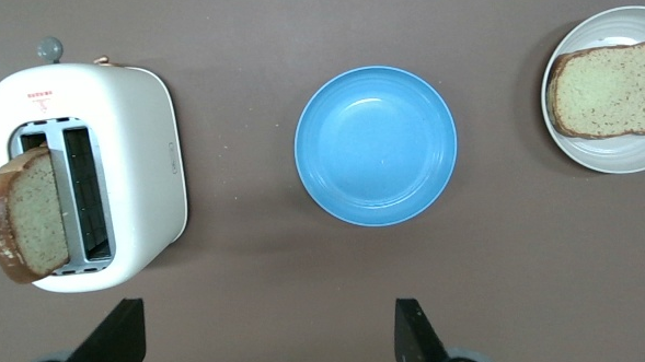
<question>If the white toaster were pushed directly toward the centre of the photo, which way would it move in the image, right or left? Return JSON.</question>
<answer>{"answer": "right"}</answer>
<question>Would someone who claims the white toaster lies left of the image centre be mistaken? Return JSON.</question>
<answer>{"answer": "no"}</answer>
